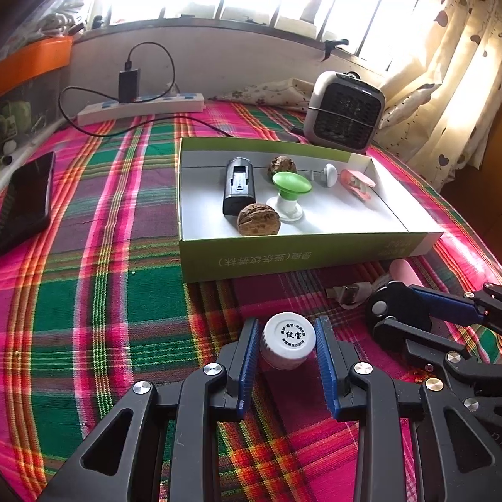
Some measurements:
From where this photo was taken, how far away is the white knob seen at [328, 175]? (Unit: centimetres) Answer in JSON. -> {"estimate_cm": 24.2}
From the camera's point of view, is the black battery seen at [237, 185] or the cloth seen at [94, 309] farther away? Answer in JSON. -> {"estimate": "black battery"}
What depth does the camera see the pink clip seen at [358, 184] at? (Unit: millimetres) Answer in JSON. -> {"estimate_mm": 256}
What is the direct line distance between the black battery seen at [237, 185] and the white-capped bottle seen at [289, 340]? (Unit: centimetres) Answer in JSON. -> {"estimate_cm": 12.6}
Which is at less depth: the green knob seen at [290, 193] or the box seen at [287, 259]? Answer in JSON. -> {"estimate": "box"}
